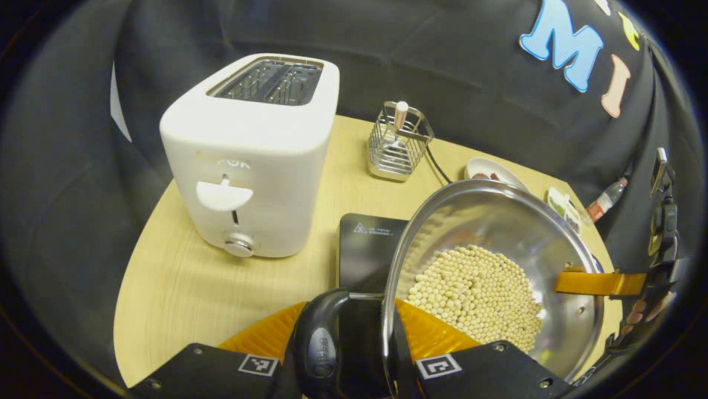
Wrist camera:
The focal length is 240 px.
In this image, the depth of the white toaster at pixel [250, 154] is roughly 0.14 metres.
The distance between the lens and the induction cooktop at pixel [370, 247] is 0.23 metres.
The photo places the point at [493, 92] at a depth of 0.49 metres.
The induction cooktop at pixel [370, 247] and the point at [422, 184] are 0.23 metres apart.
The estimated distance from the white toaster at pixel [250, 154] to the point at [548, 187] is 0.90 metres.
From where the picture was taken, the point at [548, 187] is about 0.63 metres away.
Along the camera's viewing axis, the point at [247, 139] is 0.14 metres out.
